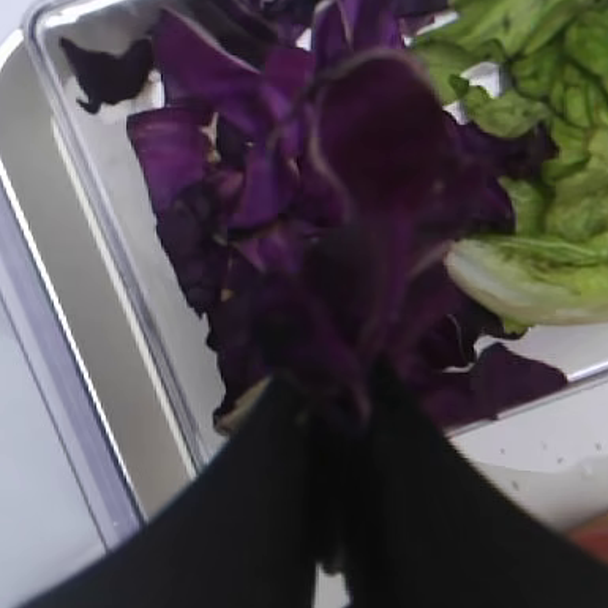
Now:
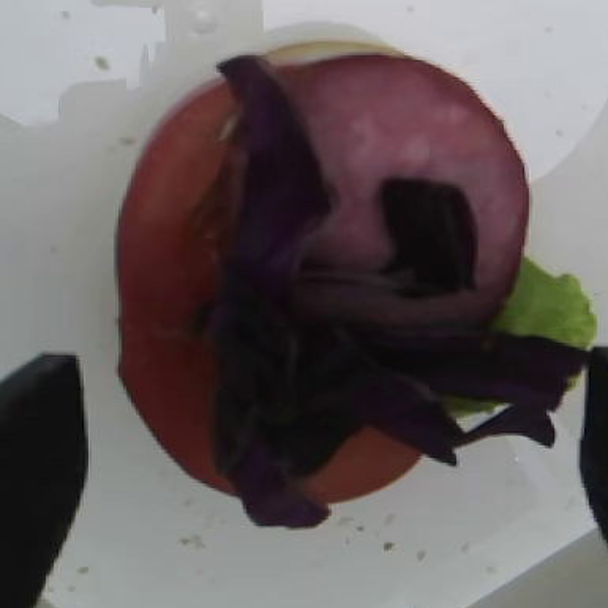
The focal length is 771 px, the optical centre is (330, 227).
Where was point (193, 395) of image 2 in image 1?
out of view
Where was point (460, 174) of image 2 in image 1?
out of view
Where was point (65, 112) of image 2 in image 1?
hidden
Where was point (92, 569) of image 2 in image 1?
out of view
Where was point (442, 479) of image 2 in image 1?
out of view
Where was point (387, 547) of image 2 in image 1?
out of view
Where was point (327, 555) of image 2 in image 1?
out of view
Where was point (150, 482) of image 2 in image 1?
out of view
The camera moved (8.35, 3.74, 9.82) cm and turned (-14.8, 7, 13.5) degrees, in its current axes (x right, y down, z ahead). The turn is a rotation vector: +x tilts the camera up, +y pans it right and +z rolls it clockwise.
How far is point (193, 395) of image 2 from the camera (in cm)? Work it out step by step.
Same point in image 1: out of view, so can't triangulate
Estimated depth: about 15.3 cm
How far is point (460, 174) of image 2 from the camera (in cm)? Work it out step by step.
Same point in image 1: out of view, so can't triangulate
Estimated depth: about 13.6 cm
